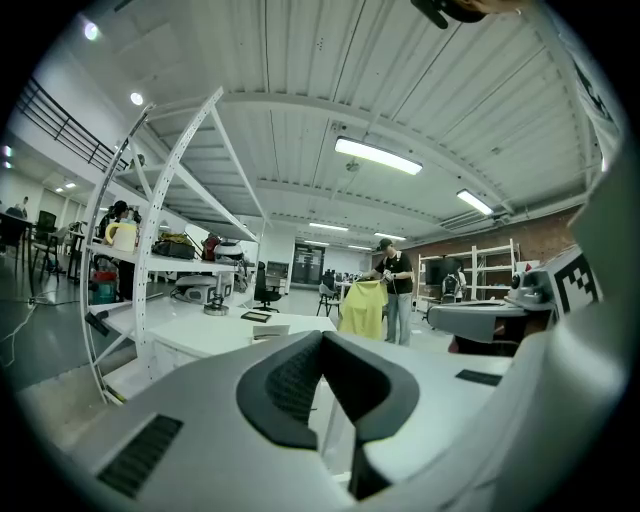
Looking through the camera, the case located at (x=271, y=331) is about 0.58 meters away.
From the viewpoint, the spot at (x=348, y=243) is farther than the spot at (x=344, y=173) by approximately 2.42 meters.
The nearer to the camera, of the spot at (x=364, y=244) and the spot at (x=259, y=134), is the spot at (x=259, y=134).
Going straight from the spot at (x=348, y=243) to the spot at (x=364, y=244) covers 0.57 meters.
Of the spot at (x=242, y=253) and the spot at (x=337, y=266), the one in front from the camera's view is the spot at (x=242, y=253).
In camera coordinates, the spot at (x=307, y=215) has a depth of 4.77 meters.
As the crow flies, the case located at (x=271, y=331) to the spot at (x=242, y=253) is 1.26 meters.
